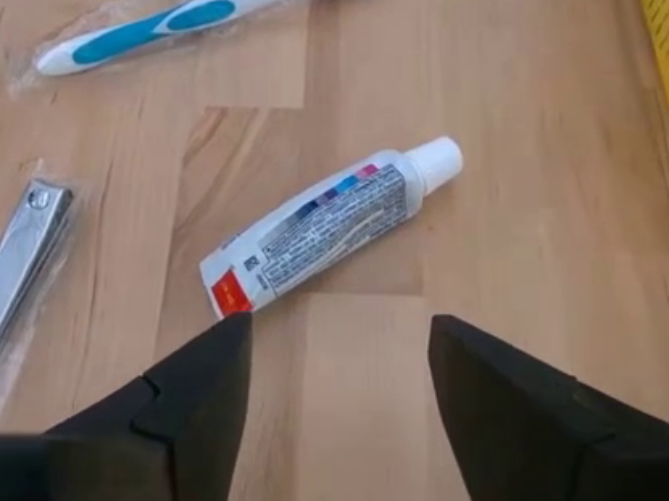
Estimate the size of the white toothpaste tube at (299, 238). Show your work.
Actual size ≈ 10.1 cm
Edge pixels: (209, 294), (455, 144)
Size in the image = √((455 − 209)² + (294 − 144)²) = 288 px
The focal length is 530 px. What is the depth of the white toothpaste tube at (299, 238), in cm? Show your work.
Distance = focal length × actual size ÷ size in the image = 530 × 10.1 ÷ 288 = 18.6 cm
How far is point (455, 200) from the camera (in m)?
0.197
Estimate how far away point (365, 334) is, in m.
0.179
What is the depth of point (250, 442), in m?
0.168
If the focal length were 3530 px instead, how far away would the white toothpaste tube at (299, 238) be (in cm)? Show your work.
Distance = focal length × actual size ÷ size in the image = 3530 × 10.1 ÷ 288 = 123.8 cm
